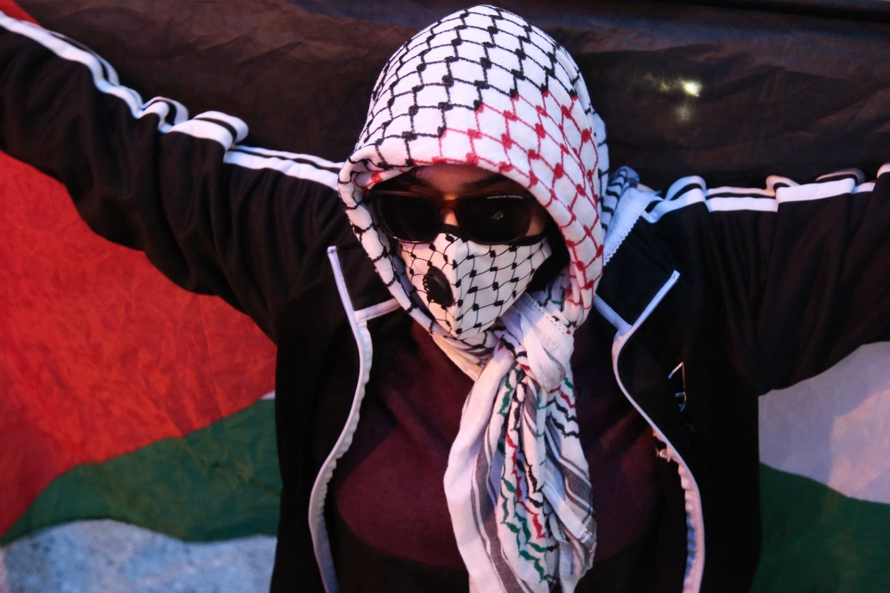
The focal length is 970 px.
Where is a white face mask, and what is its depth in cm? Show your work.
Pixel: (471, 279)
Edge pixels: (412, 284), (549, 255)
Apparent size = √((549 − 412)² + (284 − 255)²) = 140 px
True size ≈ 11.7 cm
Depth = focal length × true size ÷ apparent size = 970 × 11.7 ÷ 140 = 81.1 cm
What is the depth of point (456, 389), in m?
0.928
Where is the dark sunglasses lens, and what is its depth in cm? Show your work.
Pixel: (495, 218)
Edge pixels: (457, 220), (530, 216)
Apparent size = √((530 − 457)² + (220 − 216)²) = 73 px
True size ≈ 5.8 cm
Depth = focal length × true size ÷ apparent size = 970 × 5.8 ÷ 73 = 77.1 cm
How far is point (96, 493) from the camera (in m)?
1.181
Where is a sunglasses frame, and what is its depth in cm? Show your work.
Pixel: (456, 210)
Edge pixels: (370, 205), (545, 231)
Apparent size = √((545 − 370)² + (231 − 205)²) = 177 px
True size ≈ 14.4 cm
Depth = focal length × true size ÷ apparent size = 970 × 14.4 ÷ 177 = 78.9 cm
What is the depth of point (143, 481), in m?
1.179
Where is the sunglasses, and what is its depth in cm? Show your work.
Pixel: (467, 214)
Edge pixels: (375, 212), (529, 221)
Apparent size = √((529 − 375)² + (221 − 212)²) = 154 px
True size ≈ 12.5 cm
Depth = focal length × true size ÷ apparent size = 970 × 12.5 ÷ 154 = 78.7 cm
